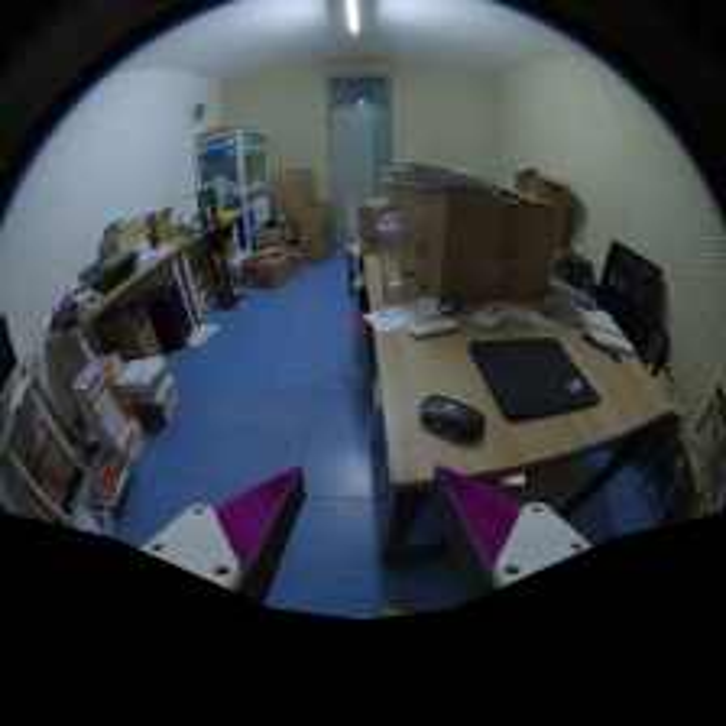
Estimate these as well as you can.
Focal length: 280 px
Could you work out the distance between the spot at pixel (166, 196) and the spot at pixel (520, 241) in centimetres? Round it. Answer: 310 cm
Could you work out the distance between the spot at pixel (371, 409) and the spot at pixel (222, 413) in centimetres? Round it. Answer: 81 cm
Could you work out the distance between the spot at pixel (303, 445) and the spot at pixel (413, 597) in centimetres? Round it. Answer: 83 cm
Seen from the camera, which is farther off, the spot at pixel (520, 241) or the spot at pixel (166, 196)? Answer: the spot at pixel (166, 196)
Tell me the distance between the camera and the spot at pixel (413, 597). Give it in centimetres. Round it. Answer: 70 cm
Which one is deeper in the image, the spot at pixel (303, 445) or the spot at pixel (134, 306)? Answer: the spot at pixel (134, 306)
Depth reading at the spot at pixel (222, 413) in centimetres? Round it. Answer: 140 cm
